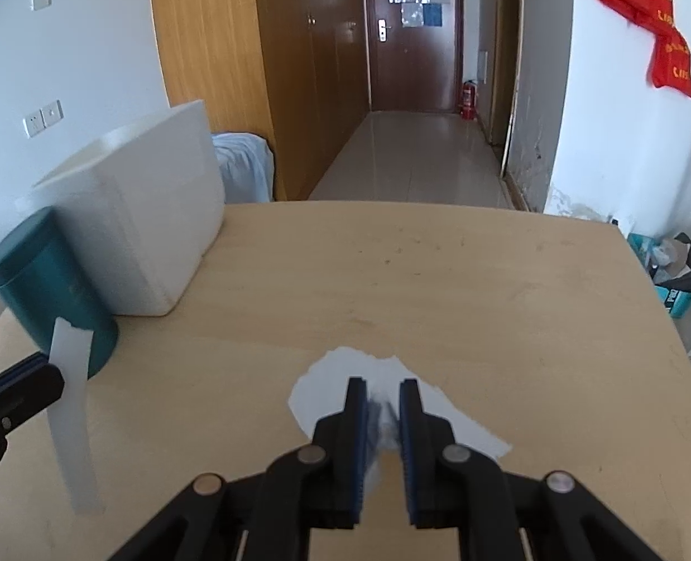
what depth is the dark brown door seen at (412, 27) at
113.6 inches
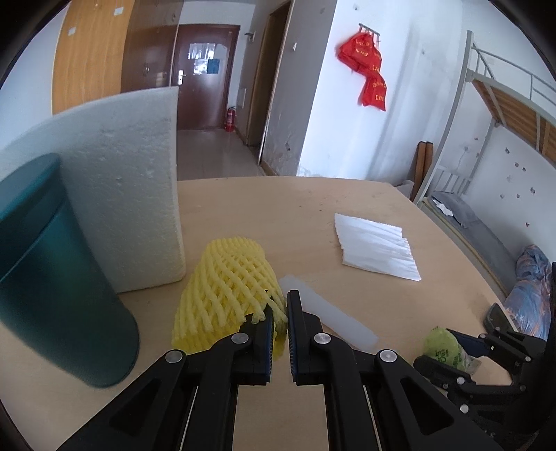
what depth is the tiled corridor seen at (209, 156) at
91.3 inches
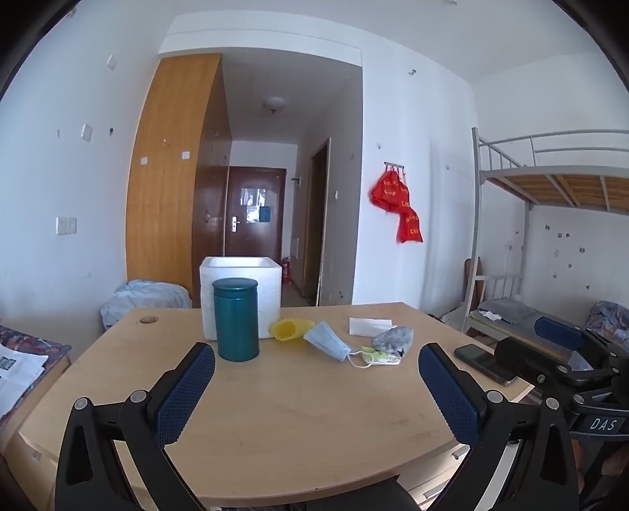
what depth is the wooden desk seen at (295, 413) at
11.7 inches
